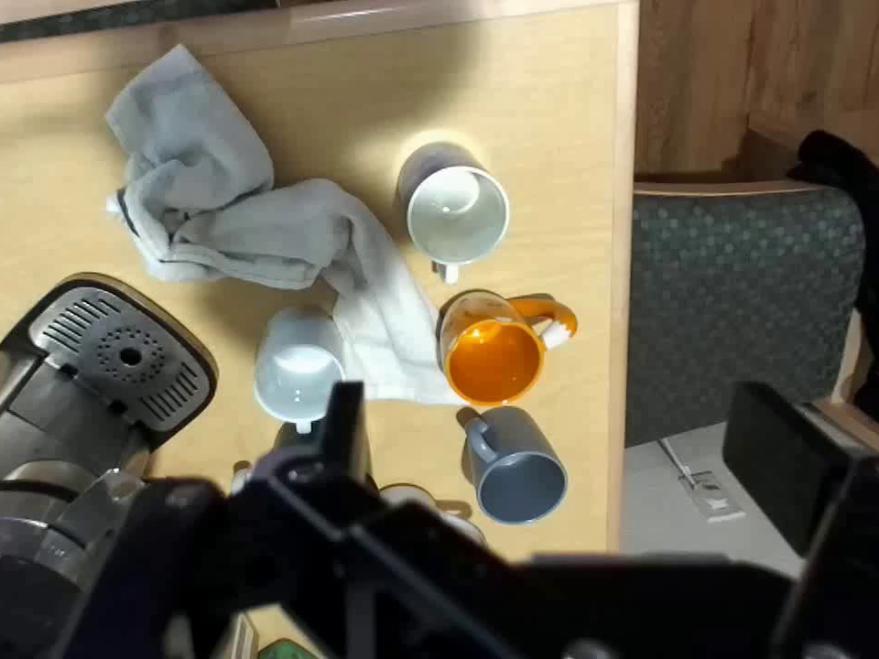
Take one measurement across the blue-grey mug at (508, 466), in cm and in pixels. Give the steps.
Actual size ~ 8.7 cm
Opposite edges: (472, 483), (552, 446)
Size in the image = sqrt((552 - 472)**2 + (483 - 446)**2) = 88 px
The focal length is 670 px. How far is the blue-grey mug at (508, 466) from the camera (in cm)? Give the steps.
Distance = focal length * actual size / size in the image = 670 * 8.7 / 88 = 66.2 cm
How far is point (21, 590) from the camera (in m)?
0.34
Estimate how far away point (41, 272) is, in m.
0.58
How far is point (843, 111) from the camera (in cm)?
152.1
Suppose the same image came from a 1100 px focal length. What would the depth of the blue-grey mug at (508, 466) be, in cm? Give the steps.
Distance = focal length * actual size / size in the image = 1100 * 8.7 / 88 = 108.8 cm
